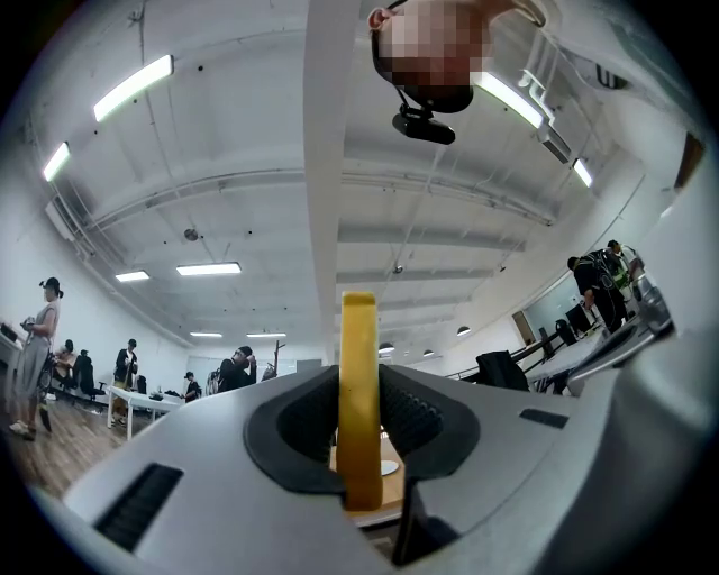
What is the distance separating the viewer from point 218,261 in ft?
10.33

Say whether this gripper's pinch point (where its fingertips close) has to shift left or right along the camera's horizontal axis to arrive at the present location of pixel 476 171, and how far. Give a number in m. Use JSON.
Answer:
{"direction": "right", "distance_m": 1.926}

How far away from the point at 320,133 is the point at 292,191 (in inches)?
75.81

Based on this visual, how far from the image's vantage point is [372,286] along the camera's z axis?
482.0cm

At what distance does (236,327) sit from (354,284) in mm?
5216

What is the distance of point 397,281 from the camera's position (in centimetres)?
478.0

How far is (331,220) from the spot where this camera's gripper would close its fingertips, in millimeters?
1180

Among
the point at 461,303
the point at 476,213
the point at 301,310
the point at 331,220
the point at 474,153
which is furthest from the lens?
the point at 461,303

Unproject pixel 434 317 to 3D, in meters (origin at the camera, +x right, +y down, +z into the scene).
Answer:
(3.395, 1.439, 7.217)

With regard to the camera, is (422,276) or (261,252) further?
(422,276)

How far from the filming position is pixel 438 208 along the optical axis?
291.6 cm

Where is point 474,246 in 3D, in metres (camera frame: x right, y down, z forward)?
(2.855, -0.962, 3.667)

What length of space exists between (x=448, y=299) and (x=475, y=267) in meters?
1.77

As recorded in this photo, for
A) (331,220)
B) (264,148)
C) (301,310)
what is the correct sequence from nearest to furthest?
(331,220) → (264,148) → (301,310)

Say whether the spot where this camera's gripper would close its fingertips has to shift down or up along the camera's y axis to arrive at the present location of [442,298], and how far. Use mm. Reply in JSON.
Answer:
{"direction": "down", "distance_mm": 439}

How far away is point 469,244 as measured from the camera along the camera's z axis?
3.65m

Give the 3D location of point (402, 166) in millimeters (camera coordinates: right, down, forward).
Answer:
(599, -1623, 2005)

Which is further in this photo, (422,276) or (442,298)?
(442,298)

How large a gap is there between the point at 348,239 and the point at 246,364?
2.67 metres

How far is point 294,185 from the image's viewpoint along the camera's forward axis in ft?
6.71

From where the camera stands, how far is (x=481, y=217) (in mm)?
3164

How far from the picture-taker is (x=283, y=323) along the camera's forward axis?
602.9 centimetres

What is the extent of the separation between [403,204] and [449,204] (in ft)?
3.16

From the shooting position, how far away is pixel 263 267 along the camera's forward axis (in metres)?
3.59

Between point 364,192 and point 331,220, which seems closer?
point 331,220

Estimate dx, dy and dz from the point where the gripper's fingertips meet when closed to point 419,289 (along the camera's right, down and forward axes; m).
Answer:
(1.979, 0.070, 5.260)

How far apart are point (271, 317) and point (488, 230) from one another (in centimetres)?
705.5
